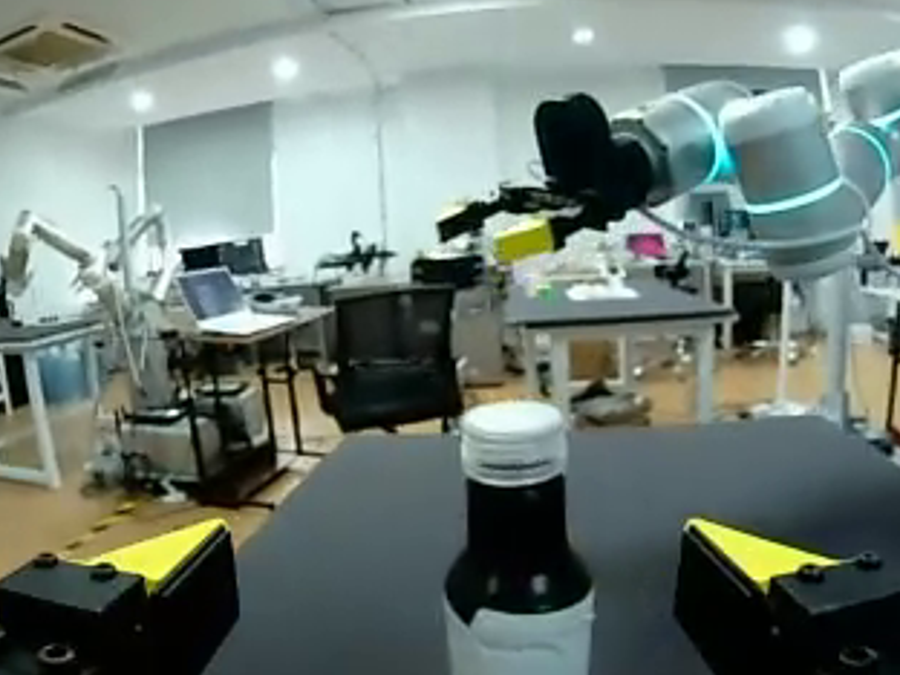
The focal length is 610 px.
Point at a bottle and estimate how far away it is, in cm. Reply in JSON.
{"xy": [517, 587], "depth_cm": 20.8}
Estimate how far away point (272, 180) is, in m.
4.512
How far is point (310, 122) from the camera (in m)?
4.420
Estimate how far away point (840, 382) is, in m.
2.456
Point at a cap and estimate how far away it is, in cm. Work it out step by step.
Location: (512, 442)
Opposite edges: (462, 444), (566, 444)
Size in the image = 566 - 462 = 104 px
True size ~ 3.8 cm
Depth = focal length * true size / size in the image = 610 * 3.8 / 104 = 22.3 cm
